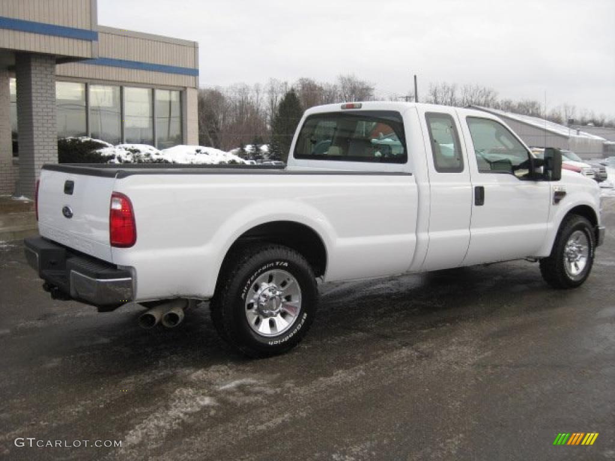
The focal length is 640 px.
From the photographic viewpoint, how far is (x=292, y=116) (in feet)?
174

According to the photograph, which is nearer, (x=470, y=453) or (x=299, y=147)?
(x=470, y=453)

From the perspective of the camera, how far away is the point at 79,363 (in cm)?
480

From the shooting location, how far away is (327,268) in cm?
519

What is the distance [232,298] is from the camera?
4.62 metres

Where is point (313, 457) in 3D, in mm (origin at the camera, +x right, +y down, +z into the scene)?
(33, 1207, 3383)

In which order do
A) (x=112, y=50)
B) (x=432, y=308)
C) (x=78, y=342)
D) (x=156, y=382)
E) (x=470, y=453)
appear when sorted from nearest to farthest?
1. (x=470, y=453)
2. (x=156, y=382)
3. (x=78, y=342)
4. (x=432, y=308)
5. (x=112, y=50)

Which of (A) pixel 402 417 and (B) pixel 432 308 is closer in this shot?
(A) pixel 402 417

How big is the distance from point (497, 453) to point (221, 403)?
1697 millimetres

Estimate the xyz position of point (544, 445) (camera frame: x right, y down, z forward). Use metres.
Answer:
(1.32, 1.20, 3.55)

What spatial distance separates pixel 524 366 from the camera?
478 centimetres

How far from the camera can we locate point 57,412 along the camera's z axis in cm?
390

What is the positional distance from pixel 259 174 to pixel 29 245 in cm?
209

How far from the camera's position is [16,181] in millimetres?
15719

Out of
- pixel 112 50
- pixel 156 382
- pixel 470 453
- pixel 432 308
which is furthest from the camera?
pixel 112 50

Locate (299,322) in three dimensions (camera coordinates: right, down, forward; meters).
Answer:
(-0.06, 0.72, 5.02)

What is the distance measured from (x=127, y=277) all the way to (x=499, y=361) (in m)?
2.83

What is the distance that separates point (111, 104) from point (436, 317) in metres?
17.1

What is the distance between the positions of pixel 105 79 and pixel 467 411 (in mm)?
18534

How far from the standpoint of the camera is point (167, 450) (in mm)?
3434

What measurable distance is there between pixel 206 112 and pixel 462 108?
203ft

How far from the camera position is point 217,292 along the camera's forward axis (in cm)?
472

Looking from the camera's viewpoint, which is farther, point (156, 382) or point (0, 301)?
point (0, 301)
